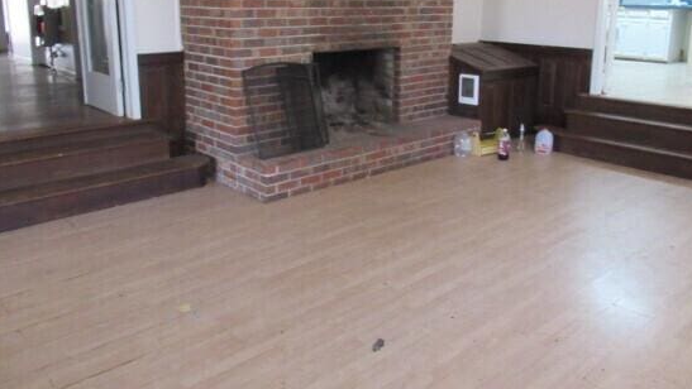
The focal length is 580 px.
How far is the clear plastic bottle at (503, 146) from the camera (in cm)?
520.7
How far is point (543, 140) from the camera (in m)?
5.422
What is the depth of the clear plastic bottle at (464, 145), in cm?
527.7
